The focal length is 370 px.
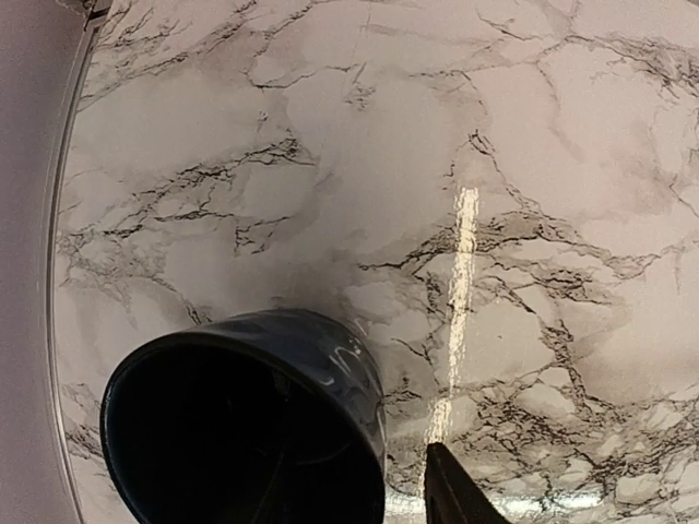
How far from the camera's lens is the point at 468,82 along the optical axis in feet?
0.521

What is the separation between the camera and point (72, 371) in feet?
0.612

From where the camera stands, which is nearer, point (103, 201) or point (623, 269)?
point (623, 269)

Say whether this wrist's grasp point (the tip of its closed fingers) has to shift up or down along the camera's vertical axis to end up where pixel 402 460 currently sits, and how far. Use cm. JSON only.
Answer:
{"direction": "down", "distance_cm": 4.2}

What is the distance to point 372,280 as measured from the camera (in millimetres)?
165

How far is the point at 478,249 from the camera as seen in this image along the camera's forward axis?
0.160m

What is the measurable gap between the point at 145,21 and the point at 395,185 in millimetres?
200

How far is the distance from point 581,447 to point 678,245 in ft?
0.400

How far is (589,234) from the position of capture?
154 millimetres

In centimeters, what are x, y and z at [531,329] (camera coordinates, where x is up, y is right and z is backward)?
(-2.8, 8.2, -15.8)

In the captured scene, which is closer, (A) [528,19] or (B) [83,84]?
(A) [528,19]

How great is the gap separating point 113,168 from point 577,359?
0.897 feet

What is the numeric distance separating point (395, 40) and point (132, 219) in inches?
6.69

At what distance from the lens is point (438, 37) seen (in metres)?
0.160

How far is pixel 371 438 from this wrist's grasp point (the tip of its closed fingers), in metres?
0.013

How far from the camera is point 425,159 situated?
6.37 inches

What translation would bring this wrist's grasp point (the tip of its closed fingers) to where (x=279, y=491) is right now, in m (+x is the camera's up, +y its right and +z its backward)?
(-0.002, -0.020, 0.014)

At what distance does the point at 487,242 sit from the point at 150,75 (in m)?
0.211

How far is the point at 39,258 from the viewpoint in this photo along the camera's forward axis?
0.651 feet

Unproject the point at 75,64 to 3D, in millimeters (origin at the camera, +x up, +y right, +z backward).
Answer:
(163, -225, -204)

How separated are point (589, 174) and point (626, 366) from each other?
3.98 inches

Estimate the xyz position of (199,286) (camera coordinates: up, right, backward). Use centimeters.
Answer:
(-0.9, -7.9, -17.4)

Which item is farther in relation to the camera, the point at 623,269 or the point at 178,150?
the point at 178,150

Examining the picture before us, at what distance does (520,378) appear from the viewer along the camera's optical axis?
6.26 inches

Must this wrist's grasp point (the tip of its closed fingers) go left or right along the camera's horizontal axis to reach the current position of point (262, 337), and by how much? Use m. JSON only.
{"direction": "left", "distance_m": 0.025}
